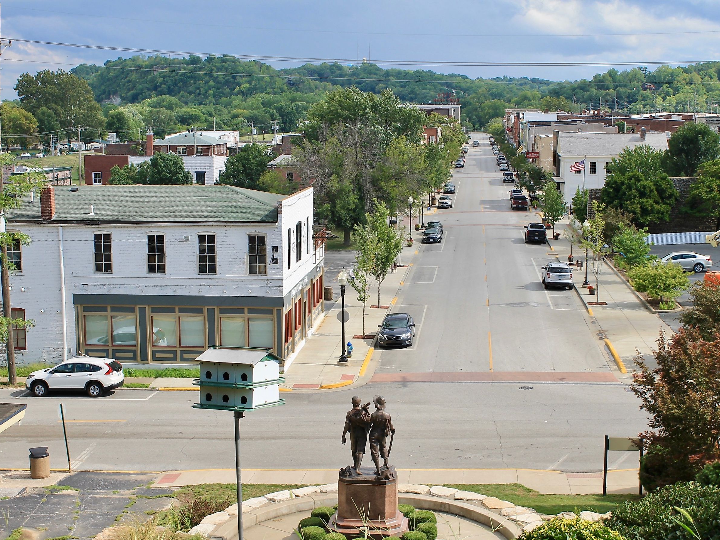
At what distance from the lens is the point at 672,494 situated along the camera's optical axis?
45.9 ft

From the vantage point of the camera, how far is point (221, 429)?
994 inches

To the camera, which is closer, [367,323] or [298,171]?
[367,323]

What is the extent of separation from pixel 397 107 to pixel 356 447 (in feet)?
197

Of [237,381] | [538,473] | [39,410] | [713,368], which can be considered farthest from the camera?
[39,410]

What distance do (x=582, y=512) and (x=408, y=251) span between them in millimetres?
48404

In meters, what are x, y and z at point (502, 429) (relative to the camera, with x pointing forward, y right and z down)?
(24.47, 4.29, 4.81)

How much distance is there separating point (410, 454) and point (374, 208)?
4213 centimetres

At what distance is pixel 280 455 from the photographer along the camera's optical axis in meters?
22.5

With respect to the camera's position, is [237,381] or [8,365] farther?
[8,365]

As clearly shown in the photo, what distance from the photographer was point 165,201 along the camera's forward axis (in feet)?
112

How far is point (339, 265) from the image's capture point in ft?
184

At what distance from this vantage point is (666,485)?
16160 mm

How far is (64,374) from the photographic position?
2949 centimetres

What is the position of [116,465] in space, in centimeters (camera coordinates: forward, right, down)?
(2226, -668, 537)

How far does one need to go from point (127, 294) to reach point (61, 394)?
4.87 m

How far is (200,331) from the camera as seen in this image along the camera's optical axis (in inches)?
1282

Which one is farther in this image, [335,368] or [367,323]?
[367,323]

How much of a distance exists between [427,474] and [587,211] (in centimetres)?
5161

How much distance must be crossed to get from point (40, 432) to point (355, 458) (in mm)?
13983

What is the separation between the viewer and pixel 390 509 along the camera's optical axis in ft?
51.3

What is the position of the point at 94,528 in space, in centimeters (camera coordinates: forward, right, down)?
(1747, -570, 555)

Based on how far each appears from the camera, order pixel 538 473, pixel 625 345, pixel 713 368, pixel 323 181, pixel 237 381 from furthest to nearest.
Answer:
pixel 323 181 > pixel 625 345 > pixel 538 473 > pixel 713 368 > pixel 237 381
